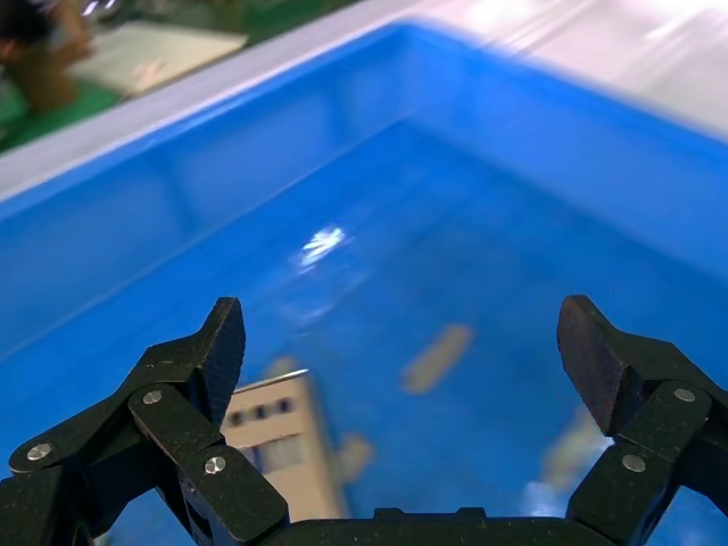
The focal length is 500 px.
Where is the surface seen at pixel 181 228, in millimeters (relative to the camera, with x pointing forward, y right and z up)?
(328, -121, 30)

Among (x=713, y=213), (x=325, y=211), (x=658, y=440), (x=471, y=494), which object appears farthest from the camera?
(x=325, y=211)

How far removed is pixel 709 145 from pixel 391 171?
0.665 ft

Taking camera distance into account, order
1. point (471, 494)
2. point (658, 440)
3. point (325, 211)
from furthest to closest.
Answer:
1. point (325, 211)
2. point (471, 494)
3. point (658, 440)

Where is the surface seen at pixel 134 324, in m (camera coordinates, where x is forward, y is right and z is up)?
(0.298, -0.138, -0.031)

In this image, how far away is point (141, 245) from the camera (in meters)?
0.313

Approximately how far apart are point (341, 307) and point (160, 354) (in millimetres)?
177

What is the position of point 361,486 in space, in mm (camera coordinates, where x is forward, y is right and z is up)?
(222, -1, -97)

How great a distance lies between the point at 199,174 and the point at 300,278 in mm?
93

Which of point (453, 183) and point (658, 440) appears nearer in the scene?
point (658, 440)

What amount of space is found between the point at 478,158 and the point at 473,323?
160 mm

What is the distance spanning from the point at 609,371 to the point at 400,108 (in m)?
0.336

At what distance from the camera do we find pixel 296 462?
0.225m

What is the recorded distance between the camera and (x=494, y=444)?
23.0 centimetres

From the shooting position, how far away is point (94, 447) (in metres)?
0.096

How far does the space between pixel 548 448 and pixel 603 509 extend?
166mm

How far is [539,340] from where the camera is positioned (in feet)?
0.879

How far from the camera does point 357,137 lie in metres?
0.399

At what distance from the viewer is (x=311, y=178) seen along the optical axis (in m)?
0.383

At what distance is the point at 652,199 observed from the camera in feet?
0.994

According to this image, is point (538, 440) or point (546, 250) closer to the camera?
point (538, 440)

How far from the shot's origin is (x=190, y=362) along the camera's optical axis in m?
0.118

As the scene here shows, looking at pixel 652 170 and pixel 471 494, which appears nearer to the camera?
pixel 471 494
